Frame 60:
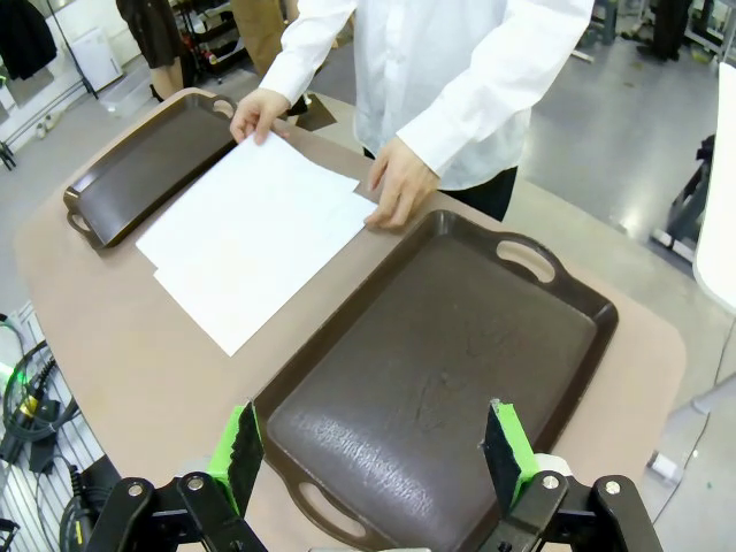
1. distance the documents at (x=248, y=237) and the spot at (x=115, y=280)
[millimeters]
243 mm.
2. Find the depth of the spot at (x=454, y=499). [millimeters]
378 mm.
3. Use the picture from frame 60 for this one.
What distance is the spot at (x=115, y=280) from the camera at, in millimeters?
591 mm.
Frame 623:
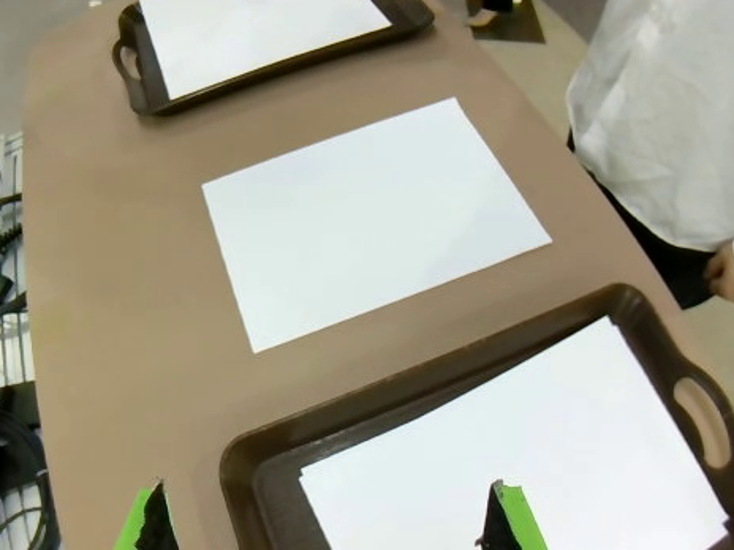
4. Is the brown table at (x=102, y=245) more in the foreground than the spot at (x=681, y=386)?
No.
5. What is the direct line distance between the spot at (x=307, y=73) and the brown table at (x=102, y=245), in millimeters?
318 mm.
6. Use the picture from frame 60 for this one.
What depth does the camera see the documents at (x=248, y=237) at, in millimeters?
603 mm.
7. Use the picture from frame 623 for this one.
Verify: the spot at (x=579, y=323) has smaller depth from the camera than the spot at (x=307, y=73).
Yes.
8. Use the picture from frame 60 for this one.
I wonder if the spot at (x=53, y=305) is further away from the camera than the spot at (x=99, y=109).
No.
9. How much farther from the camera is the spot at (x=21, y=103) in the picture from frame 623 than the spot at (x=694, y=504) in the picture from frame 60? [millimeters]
1061 mm.
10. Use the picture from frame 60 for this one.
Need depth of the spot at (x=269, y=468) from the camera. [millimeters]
421 mm.
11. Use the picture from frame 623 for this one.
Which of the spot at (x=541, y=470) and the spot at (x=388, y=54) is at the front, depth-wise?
The spot at (x=541, y=470).
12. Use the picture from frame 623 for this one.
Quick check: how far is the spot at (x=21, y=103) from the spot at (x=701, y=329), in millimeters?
2646 mm.
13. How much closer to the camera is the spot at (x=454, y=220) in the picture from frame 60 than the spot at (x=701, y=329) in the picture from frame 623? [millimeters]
857 mm.
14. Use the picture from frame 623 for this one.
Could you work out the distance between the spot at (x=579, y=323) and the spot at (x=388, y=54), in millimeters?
409 mm.
